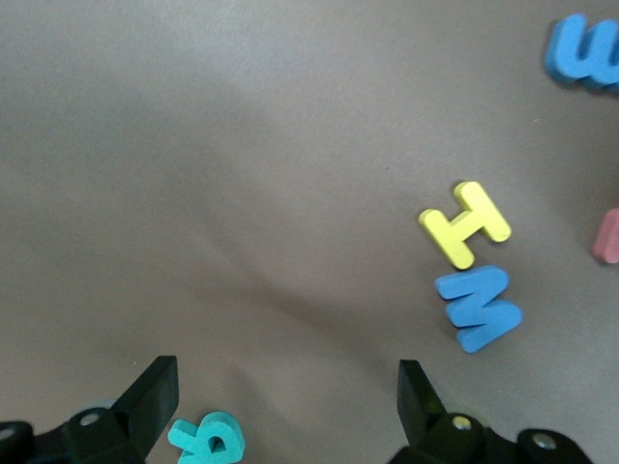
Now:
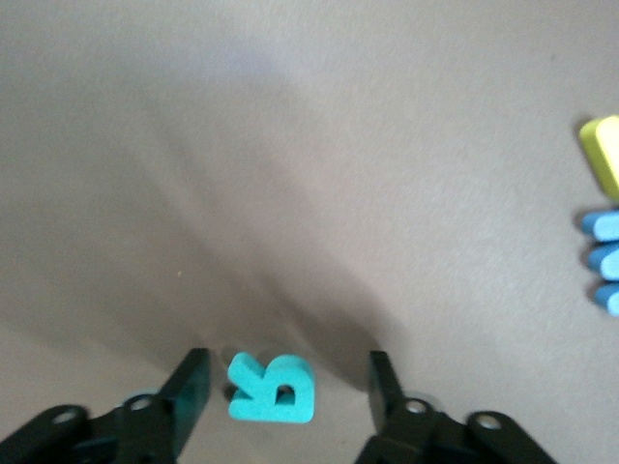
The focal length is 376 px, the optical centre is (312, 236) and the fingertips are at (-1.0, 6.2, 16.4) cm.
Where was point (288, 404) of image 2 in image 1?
[222, 451]
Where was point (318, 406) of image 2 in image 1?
[247, 447]
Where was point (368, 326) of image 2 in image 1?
[283, 381]
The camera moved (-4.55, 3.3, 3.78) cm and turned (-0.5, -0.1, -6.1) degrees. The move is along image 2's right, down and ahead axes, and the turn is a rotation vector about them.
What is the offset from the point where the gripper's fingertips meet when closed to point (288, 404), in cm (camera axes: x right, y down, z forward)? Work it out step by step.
In image 1: (222, 451)
Lens distortion: small
Corrected for the turn = (222, 451) rotated by (0.5, 0.1, 6.1) degrees = (201, 436)
Shift in x = 201 - 288 = -87 px
Pixels from centre = 201 - 312 = -111 px
Depth = (focal length * move right - pixels from centre * move ahead) / shift = (376 * (-4.55) - (-111) * 3.78) / (-87) = (-1710.8 - (-419.58)) / (-87) = -1291.22 / (-87) = 14.8 cm
Right of the camera = (x - centre x) * depth / focal length = (288 - 312) * 14.8 / 376 = -0.9 cm
Down from the camera = (y - centre y) * depth / focal length = (404 - 236) * 14.8 / 376 = 6.6 cm
Offset = (right, down, depth) - fingertips = (-0.9, 6.6, 14.8) - (-1.0, 6.2, 16.4) = (0.1, 0.4, -1.6) cm
Between the fingers? yes
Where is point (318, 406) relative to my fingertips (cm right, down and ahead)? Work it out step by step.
In image 1: (247, 447)
Lens distortion: small
Corrected for the turn = (247, 447) rotated by (0.5, 0.1, 6.1) degrees = (226, 435)
Shift in x = 226 - 318 = -92 px
Pixels from centre = 226 - 312 = -86 px
Depth = (focal length * move right - pixels from centre * move ahead) / shift = (376 * (-4.55) - (-86) * 3.78) / (-92) = (-1710.8 - (-325.08)) / (-92) = -1385.72 / (-92) = 15.1 cm
Right of the camera = (x - centre x) * depth / focal length = (318 - 312) * 15.1 / 376 = 0.2 cm
Down from the camera = (y - centre y) * depth / focal length = (406 - 236) * 15.1 / 376 = 6.8 cm
Offset = (right, down, depth) - fingertips = (0.2, 6.8, 15.1) - (-1.0, 6.2, 16.4) = (1.2, 0.6, -1.3) cm
Between the fingers? yes
